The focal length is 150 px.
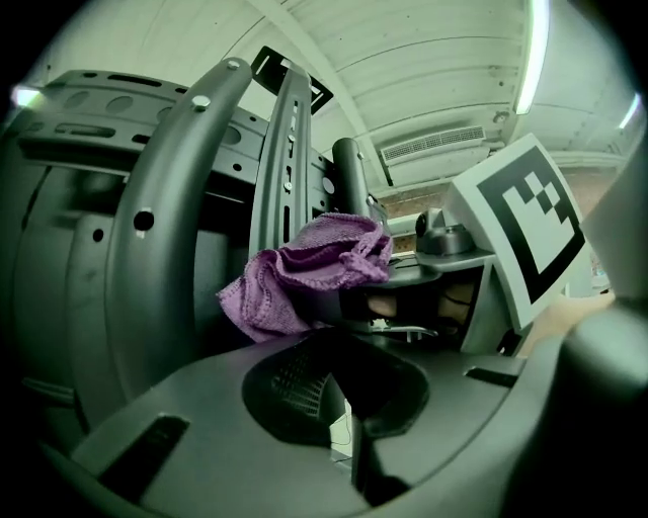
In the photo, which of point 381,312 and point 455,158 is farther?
point 455,158

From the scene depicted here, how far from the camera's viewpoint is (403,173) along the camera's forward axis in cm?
176.7

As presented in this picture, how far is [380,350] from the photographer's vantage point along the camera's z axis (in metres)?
0.06

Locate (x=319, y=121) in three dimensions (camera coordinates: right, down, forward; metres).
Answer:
(-0.067, -1.420, 1.310)

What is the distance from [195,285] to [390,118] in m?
2.06

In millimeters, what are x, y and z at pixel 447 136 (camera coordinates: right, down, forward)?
(1327, -1319, 1149)

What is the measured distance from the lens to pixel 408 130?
4.471 ft

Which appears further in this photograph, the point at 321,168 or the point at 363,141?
the point at 363,141

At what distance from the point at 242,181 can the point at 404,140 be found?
2019 mm

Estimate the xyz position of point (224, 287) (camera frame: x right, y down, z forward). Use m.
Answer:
(-0.105, 0.033, 0.140)

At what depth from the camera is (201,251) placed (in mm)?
134

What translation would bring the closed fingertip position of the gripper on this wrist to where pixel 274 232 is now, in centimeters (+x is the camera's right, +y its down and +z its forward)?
(-5.8, -7.7, 3.5)

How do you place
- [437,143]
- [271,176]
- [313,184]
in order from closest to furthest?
[271,176] < [313,184] < [437,143]

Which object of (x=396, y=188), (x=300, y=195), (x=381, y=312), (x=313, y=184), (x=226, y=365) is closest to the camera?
(x=226, y=365)

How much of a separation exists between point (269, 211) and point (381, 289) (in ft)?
0.41

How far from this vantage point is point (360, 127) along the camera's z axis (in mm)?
1237

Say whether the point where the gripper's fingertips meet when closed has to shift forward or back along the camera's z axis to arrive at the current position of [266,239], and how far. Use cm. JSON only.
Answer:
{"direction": "forward", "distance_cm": 2.7}

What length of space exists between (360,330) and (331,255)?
4.4 cm

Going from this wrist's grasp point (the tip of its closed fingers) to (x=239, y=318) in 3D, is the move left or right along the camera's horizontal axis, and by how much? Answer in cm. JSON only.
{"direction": "left", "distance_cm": 6.3}

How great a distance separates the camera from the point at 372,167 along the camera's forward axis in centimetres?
198.0

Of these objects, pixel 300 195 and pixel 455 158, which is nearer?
pixel 300 195

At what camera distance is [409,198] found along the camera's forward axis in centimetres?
207.1

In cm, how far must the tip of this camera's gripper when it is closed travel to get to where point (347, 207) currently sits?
16.2

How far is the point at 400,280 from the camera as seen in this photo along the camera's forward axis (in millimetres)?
64

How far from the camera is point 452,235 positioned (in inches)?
2.45

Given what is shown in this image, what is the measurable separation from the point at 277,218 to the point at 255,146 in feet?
0.32

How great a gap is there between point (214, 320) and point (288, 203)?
0.486 ft
